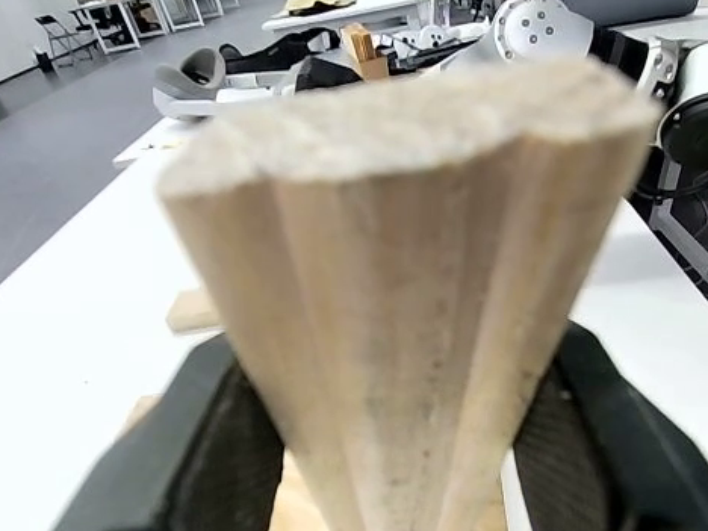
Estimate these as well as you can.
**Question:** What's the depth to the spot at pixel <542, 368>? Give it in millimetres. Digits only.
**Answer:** 63

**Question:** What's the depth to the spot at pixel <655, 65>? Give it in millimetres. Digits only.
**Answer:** 315

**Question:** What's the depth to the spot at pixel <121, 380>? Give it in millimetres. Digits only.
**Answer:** 362

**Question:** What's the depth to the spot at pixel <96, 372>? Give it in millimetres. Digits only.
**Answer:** 375

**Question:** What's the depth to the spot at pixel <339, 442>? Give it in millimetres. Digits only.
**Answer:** 70

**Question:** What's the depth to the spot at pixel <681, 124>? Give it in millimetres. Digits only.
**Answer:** 301

